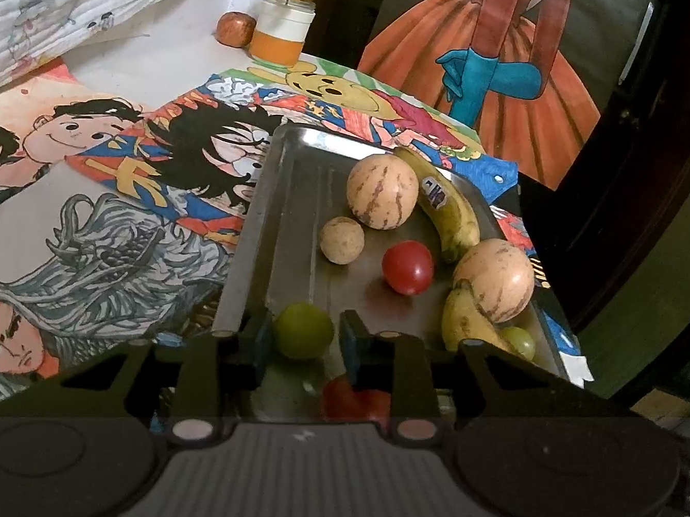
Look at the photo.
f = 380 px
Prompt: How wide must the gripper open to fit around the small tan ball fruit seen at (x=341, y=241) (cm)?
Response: ~2.7cm

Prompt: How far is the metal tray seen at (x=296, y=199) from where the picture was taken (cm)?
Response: ~27.0cm

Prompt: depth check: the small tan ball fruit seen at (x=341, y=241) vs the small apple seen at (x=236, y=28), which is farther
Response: the small apple

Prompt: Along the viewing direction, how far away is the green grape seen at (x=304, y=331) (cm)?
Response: ~15.6cm

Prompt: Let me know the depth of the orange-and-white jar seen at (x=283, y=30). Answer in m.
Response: ~0.509m

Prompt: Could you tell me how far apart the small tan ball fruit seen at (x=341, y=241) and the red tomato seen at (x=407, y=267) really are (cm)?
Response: ~4.1cm

